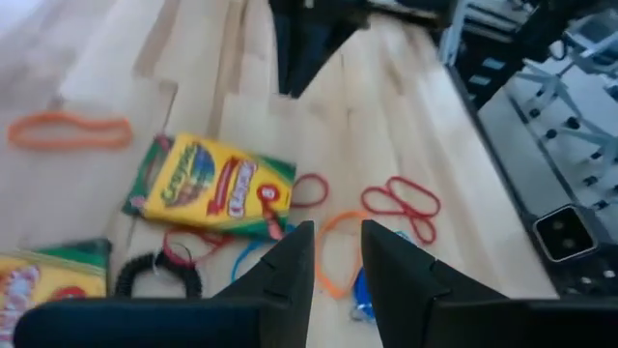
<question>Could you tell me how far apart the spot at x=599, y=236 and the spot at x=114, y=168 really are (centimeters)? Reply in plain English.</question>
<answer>Taking depth into account, the spot at x=599, y=236 and the spot at x=114, y=168 are 40.1 cm apart.</answer>
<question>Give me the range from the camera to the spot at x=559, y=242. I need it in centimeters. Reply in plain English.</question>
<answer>The photo places the spot at x=559, y=242 at a depth of 28.9 cm.</answer>
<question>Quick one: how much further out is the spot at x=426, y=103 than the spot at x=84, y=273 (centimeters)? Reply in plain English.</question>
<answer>Along the viewing axis, the spot at x=426, y=103 lies beyond the spot at x=84, y=273 by 23.7 cm.</answer>
